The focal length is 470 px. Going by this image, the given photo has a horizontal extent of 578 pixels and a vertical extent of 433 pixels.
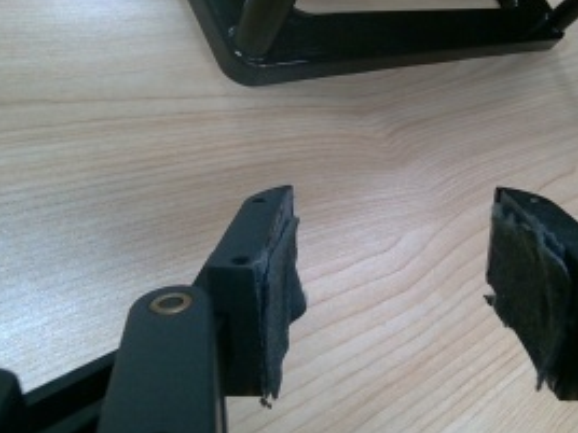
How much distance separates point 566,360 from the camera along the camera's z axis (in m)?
0.075

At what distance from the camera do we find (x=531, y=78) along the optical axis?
30.0 cm

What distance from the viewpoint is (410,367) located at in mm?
181

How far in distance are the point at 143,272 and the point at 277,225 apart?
0.276 feet

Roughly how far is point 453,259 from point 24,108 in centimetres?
17.9

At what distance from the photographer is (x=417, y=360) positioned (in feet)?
0.602

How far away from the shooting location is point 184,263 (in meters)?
0.166

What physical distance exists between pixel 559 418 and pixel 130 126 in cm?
22.0

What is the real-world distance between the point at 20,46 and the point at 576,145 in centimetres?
30.7

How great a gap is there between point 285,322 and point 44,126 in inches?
4.80

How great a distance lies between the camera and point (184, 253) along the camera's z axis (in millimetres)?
168

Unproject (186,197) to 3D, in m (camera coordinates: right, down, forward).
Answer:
(-0.036, -0.007, 0.176)

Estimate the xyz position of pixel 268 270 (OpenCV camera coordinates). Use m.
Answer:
(-0.003, 0.009, 0.079)

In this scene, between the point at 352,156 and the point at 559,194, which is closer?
the point at 352,156

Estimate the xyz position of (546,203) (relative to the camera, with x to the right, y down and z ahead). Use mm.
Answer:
(53, -3, 91)

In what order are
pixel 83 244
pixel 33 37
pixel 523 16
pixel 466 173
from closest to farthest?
pixel 83 244 < pixel 33 37 < pixel 466 173 < pixel 523 16

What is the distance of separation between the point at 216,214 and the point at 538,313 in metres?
0.121

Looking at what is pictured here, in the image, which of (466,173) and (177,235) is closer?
(177,235)

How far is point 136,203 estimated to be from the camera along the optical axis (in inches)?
6.65

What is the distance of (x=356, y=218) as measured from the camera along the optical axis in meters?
0.200

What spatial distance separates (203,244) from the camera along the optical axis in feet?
0.563

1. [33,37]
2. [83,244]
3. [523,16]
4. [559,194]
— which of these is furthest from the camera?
[523,16]

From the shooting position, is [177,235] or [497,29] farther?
[497,29]
